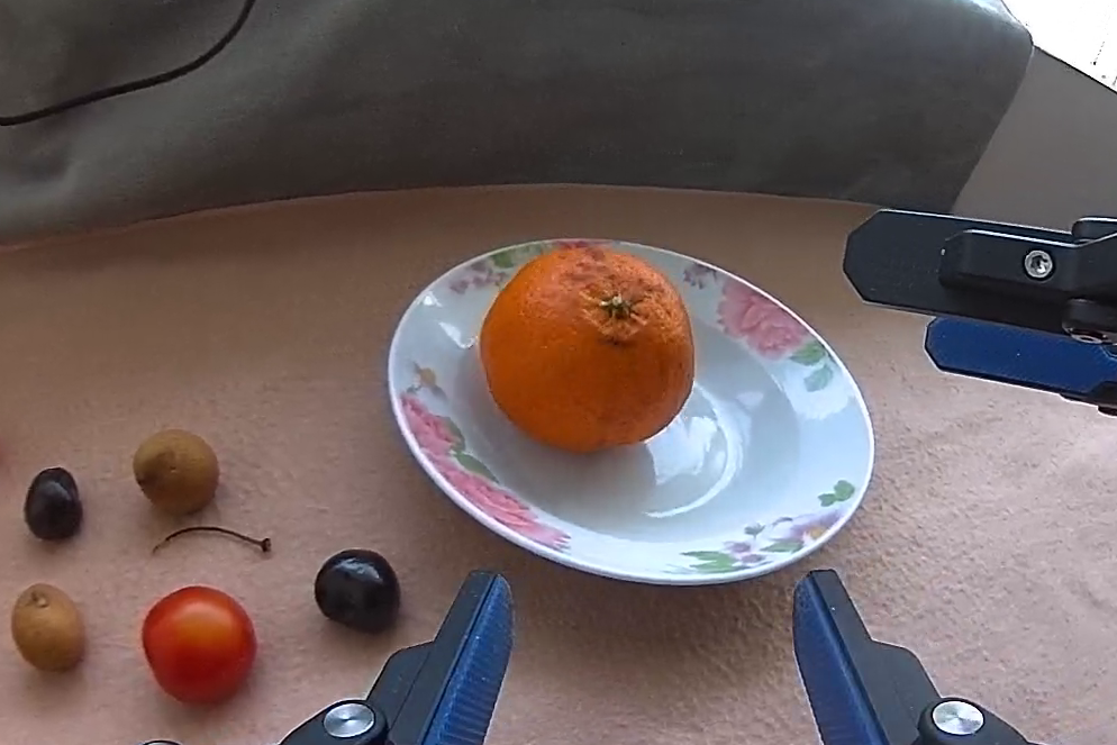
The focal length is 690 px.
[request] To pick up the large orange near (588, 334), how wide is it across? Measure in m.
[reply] about 0.073 meters
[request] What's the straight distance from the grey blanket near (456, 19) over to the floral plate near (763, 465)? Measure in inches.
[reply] about 9.2 inches
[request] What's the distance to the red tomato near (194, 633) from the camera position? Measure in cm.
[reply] about 14.2 centimeters
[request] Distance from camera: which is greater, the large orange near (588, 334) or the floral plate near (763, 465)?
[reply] the floral plate
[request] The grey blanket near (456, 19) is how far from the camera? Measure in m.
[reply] about 0.264 meters
